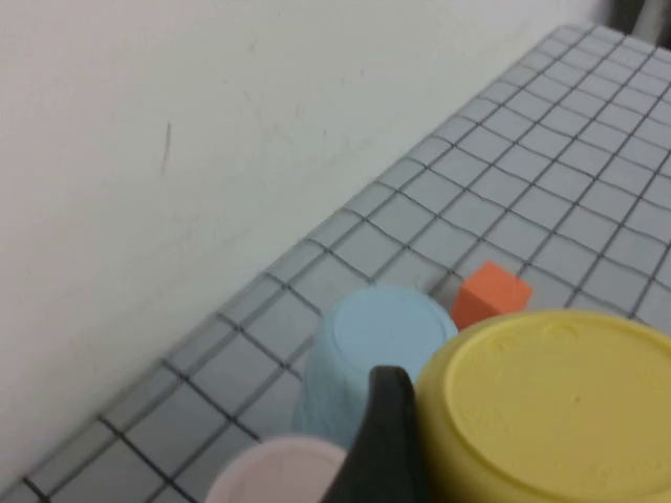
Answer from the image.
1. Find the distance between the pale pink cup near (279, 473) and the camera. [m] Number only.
0.216
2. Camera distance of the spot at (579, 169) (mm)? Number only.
630
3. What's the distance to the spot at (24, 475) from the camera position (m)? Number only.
0.375
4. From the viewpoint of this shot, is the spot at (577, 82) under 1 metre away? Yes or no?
yes
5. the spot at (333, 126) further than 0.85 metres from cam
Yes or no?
no
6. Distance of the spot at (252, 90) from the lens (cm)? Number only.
38.6
